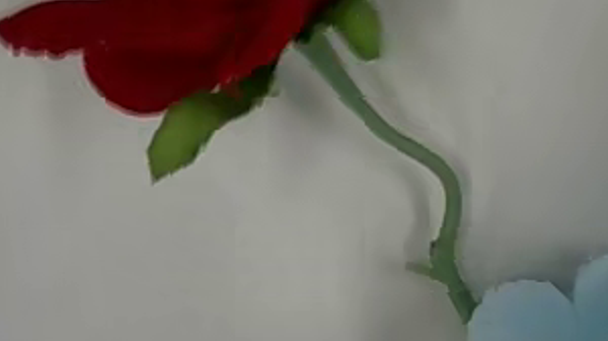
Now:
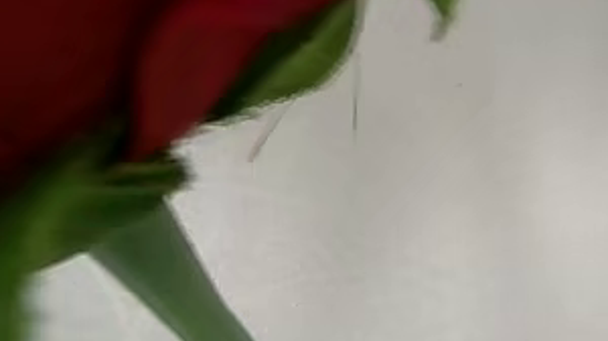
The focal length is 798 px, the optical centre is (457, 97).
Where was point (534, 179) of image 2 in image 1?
[491, 45]
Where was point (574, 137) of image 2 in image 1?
[510, 12]
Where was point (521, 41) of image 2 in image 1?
out of view
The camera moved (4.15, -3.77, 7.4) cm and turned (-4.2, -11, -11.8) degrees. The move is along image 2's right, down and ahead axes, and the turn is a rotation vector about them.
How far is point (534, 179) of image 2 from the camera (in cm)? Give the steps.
In image 1: (491, 45)
Lens distortion: small
Without the rotation = (491, 45) rotated by (4.2, 11, 11.8) degrees = (664, 8)
Shift in y = 8 - 179 = -171 px
Pixels from centre = 8 - 97 = -89 px
Depth = (focal length * move down - pixels from centre * move ahead) / shift = (798 * (-3.77) - (-89) * 7.4) / (-171) = (-3008.46 - (-658.6)) / (-171) = -2349.86 / (-171) = 13.7 cm
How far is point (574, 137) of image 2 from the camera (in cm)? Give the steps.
In image 1: (510, 12)
Lens distortion: small
Without the rotation = (510, 12) rotated by (4.2, 11, 11.8) degrees = (692, -22)
Shift in y = -22 - 137 = -159 px
Pixels from centre = -22 - 97 = -119 px
Depth = (focal length * move down - pixels from centre * move ahead) / shift = (798 * (-3.77) - (-119) * 7.4) / (-159) = (-3008.46 - (-880.6)) / (-159) = -2127.86 / (-159) = 13.4 cm
